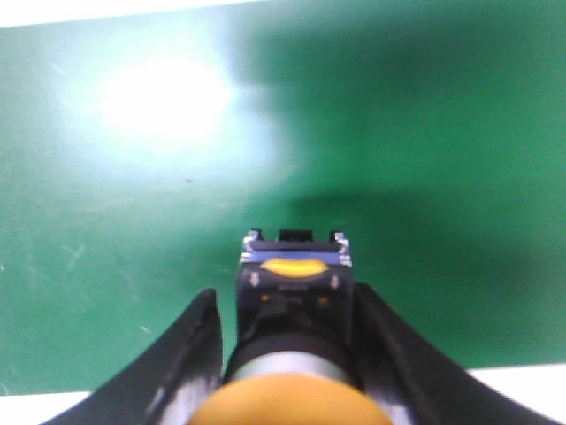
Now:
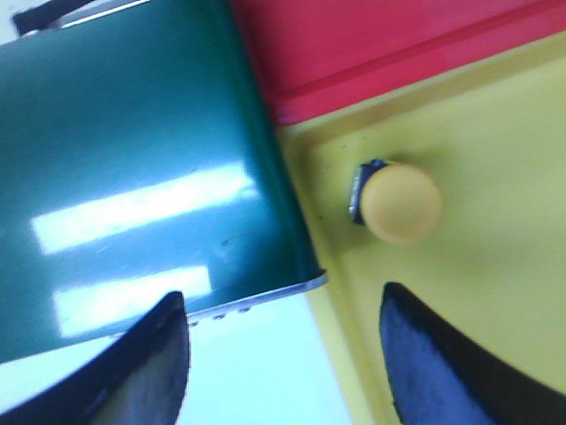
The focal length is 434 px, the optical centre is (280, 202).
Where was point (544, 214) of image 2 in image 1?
out of view
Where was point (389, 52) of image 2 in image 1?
out of view
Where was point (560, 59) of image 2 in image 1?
out of view
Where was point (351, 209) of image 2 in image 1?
out of view
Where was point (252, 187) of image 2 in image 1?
out of view
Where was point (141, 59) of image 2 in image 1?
out of view
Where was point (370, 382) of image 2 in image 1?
out of view
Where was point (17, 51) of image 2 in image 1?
out of view
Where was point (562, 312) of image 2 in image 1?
out of view
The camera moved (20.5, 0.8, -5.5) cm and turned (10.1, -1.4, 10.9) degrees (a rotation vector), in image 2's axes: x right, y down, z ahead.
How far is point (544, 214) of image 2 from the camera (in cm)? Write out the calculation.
In image 1: out of view, so can't triangulate
Depth ≈ 27.6 cm
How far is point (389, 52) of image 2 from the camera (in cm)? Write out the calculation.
In image 1: out of view, so can't triangulate
Depth ≈ 26.8 cm
